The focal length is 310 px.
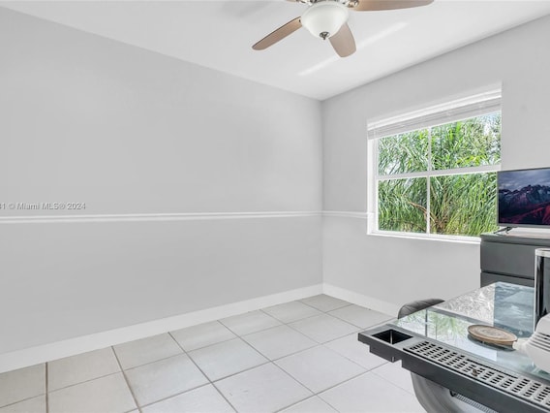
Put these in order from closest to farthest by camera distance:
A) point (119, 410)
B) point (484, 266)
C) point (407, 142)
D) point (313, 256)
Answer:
1. point (119, 410)
2. point (484, 266)
3. point (407, 142)
4. point (313, 256)

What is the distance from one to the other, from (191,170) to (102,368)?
1836mm

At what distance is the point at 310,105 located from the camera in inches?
162

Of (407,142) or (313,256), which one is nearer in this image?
(407,142)

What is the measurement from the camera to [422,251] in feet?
10.3

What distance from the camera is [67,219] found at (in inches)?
98.2

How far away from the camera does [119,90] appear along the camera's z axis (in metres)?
2.72

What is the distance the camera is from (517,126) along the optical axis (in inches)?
97.6

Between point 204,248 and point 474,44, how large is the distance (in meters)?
3.13

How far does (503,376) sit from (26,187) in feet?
9.73

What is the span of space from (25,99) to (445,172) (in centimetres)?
369

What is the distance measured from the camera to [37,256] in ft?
7.80

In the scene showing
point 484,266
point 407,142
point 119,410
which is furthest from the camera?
point 407,142

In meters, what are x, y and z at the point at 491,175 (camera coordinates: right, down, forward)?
(1.94, -0.27, 2.81)

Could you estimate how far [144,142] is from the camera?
9.32 feet

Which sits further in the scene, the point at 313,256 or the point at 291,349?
the point at 313,256

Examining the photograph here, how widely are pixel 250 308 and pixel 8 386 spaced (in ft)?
6.92

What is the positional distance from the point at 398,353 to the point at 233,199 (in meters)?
2.77

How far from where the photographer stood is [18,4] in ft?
7.30

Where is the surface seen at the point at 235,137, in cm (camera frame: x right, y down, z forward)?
(-44, -77, 343)

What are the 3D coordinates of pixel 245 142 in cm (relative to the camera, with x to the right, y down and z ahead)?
(-34, -73, 351)

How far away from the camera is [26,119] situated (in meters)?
2.34
